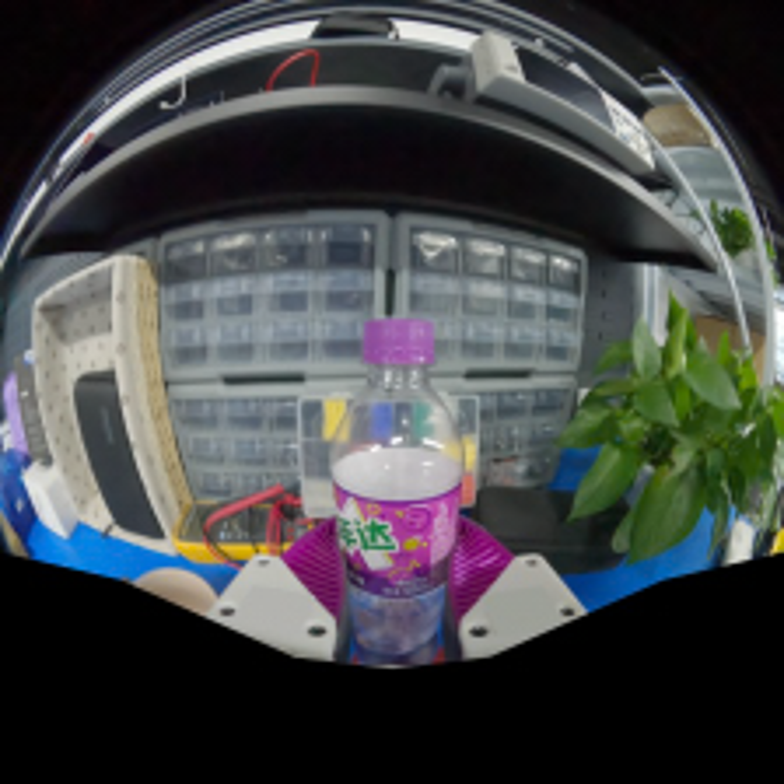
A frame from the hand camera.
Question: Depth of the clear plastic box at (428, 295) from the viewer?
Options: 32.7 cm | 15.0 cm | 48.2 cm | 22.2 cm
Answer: 32.7 cm

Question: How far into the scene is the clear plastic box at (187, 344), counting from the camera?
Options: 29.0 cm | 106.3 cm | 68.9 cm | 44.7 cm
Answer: 29.0 cm

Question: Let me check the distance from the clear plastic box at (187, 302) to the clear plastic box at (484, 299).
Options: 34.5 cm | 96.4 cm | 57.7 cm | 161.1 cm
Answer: 34.5 cm

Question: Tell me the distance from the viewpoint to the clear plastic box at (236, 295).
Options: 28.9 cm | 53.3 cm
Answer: 28.9 cm

